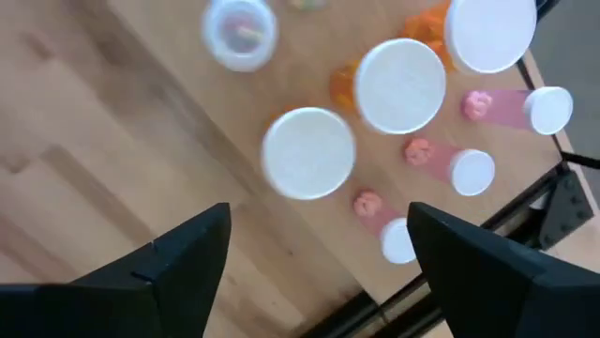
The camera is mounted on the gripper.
Q1. Discarding the one that sits lower in the picture, which of the small pink bottle @ 395,231 or the white cap @ 400,73 is kept? Answer in JSON.
A1. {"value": "the white cap"}

Q2. Looking at a transparency of this image from its reverse side, is the white cap @ 400,73 to the left or right? Answer in JSON.
A2. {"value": "left"}

